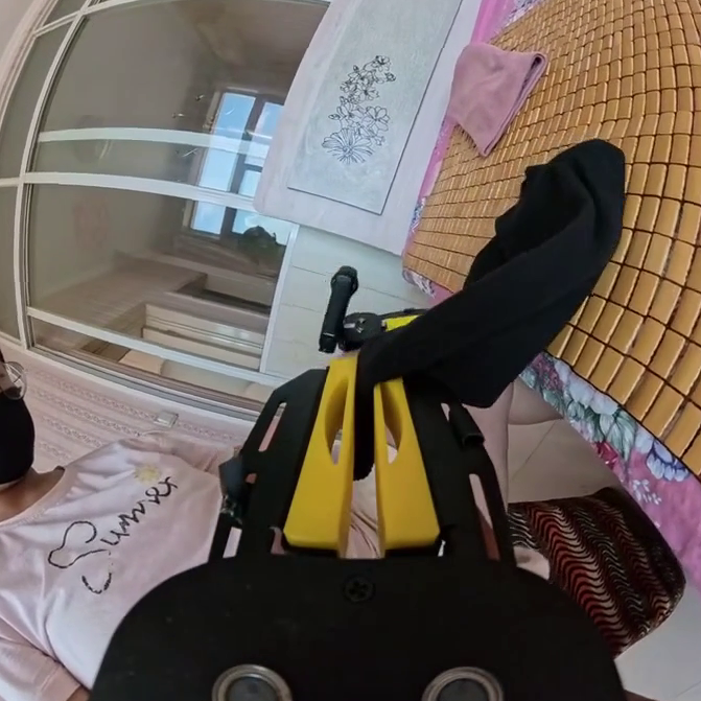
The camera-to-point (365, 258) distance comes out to 1074 mm.
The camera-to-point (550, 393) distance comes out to 283 mm.
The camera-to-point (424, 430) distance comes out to 80 mm.
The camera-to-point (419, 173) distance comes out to 837 mm.
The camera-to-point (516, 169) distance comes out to 386 mm.
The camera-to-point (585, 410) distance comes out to 222 mm.
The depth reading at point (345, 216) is 912 mm.
